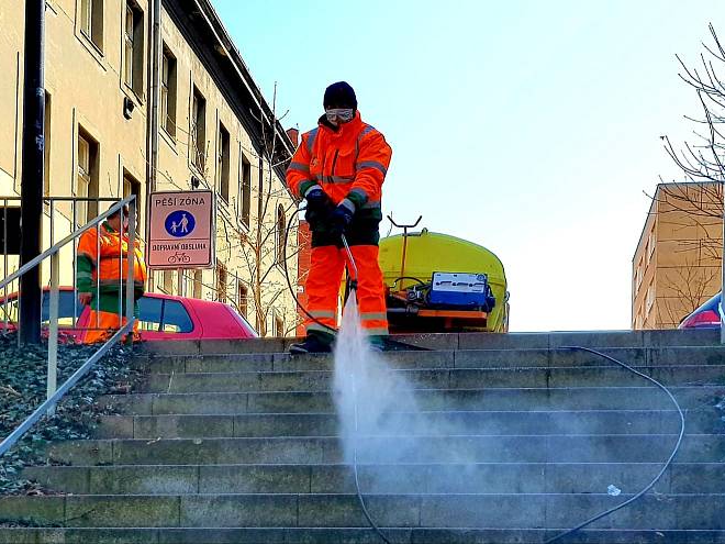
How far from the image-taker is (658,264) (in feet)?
225

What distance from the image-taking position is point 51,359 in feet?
29.2

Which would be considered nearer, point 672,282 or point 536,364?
point 536,364

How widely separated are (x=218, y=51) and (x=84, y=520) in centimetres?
2878

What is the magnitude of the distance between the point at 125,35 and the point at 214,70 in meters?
7.34

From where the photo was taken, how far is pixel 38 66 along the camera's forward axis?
11080mm

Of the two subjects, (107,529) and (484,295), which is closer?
(107,529)

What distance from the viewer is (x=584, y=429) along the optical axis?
8.35 m

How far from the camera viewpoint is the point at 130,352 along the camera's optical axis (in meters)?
10.2

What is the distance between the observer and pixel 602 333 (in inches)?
391

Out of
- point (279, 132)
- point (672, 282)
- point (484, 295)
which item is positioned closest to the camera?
point (484, 295)

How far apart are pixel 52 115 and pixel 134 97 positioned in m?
5.45

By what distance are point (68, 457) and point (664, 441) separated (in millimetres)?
3206

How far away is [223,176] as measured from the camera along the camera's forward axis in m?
37.3

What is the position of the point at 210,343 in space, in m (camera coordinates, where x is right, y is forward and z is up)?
(-1.02, 10.31, -0.48)

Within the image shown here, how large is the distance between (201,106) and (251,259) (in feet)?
12.1

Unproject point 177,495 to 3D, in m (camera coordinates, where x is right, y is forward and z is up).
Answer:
(-0.92, 7.67, -1.11)

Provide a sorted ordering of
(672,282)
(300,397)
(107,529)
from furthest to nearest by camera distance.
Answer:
(672,282) → (300,397) → (107,529)

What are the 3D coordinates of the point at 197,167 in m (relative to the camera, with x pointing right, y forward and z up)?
(-3.64, 33.85, 2.30)

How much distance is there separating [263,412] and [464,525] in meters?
1.95

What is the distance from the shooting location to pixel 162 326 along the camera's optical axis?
46.7 feet

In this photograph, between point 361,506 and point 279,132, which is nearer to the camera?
point 361,506

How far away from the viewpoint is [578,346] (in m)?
9.65
